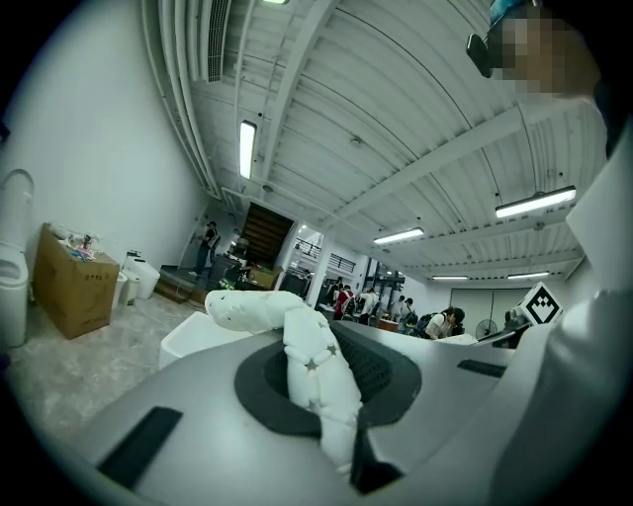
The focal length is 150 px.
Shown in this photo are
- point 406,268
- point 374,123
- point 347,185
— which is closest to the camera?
point 374,123

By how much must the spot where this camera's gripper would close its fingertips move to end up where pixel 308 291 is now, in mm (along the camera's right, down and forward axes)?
(-276, 985, 3705)

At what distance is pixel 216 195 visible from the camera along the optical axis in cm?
334.0

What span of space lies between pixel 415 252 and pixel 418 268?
1.09 metres

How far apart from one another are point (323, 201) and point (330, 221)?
1.923ft

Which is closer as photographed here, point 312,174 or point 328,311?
point 312,174

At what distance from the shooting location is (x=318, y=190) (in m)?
2.73

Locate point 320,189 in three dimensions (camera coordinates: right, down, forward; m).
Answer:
(0.048, -1.166, 2.687)

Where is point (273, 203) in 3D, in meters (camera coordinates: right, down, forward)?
(-1.138, -1.226, 3.618)

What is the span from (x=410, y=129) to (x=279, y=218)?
3.43 metres

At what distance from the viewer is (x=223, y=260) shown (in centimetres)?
291.2

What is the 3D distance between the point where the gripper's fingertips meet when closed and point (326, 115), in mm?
1971

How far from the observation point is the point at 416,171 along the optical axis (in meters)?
1.48

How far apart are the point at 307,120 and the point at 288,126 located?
0.29m

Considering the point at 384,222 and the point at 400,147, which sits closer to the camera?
the point at 400,147

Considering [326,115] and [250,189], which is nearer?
[326,115]

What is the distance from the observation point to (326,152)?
1.84 meters

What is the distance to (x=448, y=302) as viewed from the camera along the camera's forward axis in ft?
14.63

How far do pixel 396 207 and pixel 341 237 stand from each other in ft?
6.30

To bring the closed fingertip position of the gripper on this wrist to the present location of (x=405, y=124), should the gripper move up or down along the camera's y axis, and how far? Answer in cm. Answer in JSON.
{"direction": "up", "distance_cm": 135.7}

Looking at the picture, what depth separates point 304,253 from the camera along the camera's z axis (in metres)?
4.32

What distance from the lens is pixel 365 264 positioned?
193.23 inches

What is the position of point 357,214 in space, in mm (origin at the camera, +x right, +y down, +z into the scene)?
(836, -779, 3098)

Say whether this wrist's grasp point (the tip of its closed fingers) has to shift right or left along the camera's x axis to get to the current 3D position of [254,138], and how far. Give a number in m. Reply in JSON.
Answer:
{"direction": "left", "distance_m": 0.782}

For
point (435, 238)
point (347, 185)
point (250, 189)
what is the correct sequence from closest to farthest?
1. point (347, 185)
2. point (435, 238)
3. point (250, 189)

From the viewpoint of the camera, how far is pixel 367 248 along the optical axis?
4.29 metres

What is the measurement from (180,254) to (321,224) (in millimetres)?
3882
